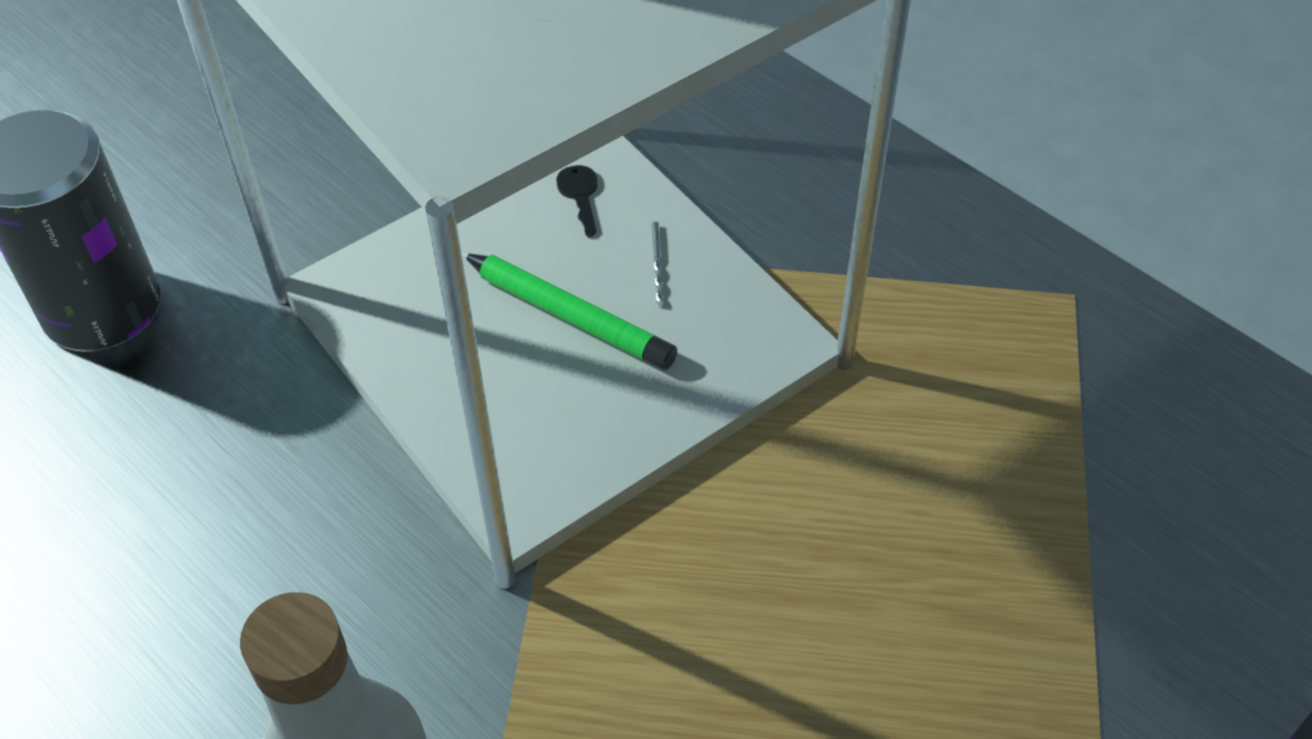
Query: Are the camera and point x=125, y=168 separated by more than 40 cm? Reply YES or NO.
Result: YES
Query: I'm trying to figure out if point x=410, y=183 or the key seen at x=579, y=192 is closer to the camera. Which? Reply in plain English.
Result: Of the two, point x=410, y=183 and the key seen at x=579, y=192, the one nearest the camera is point x=410, y=183.
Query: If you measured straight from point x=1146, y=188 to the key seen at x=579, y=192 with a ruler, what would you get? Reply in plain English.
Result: The segment joining point x=1146, y=188 and the key seen at x=579, y=192 has a length of 142.5 cm.
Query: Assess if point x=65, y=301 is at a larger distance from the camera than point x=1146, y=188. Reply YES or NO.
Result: NO
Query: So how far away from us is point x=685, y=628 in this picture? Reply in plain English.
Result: The range from the camera to point x=685, y=628 is 72.1 cm.
